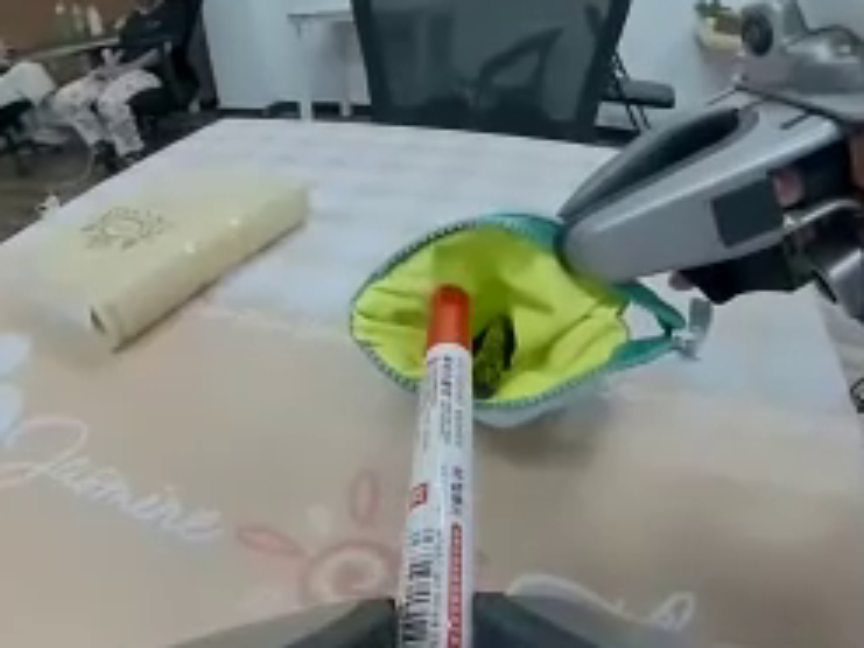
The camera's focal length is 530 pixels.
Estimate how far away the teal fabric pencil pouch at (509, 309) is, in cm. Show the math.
Physical size ≈ 7.4 cm
Endpoints: (469, 218), (551, 404)
Size in the image = √((551 - 469)² + (404 - 218)²) = 203 px
Distance from the camera = focal length · physical size / size in the image = 530 · 7.4 / 203 = 19.3 cm
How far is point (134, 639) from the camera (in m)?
0.202
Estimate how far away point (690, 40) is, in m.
2.456
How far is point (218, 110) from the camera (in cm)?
349.4
